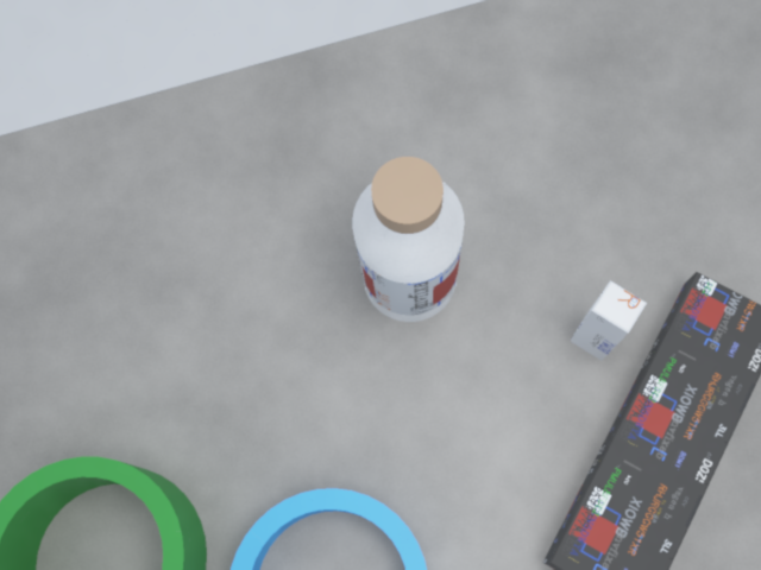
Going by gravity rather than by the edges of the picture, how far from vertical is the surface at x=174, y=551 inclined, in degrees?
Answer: 90°
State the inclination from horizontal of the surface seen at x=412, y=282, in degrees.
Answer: 90°
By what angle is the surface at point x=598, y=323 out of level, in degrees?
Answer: 90°
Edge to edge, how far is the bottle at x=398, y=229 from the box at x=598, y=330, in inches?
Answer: 2.6 inches
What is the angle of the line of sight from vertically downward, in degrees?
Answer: 16°
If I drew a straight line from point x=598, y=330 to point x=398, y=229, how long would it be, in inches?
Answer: 4.9 inches
